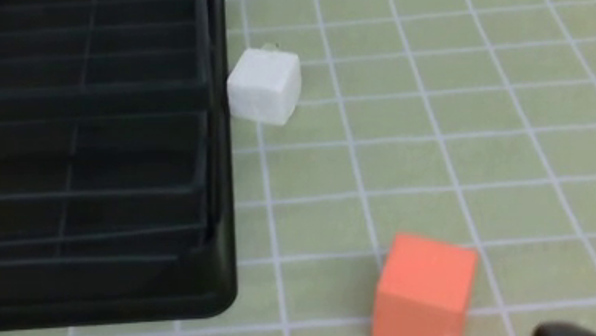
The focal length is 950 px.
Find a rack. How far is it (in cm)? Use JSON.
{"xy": [24, 166], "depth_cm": 48.3}
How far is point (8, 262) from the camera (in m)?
0.406
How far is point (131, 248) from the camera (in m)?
0.422
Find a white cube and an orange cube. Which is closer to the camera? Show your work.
White cube: pixel (262, 84), depth ~ 51.7 cm
Orange cube: pixel (424, 289), depth ~ 38.5 cm
Comparison: 38.5 < 51.7
Closer to the camera: orange cube
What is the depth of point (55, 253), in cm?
42.1
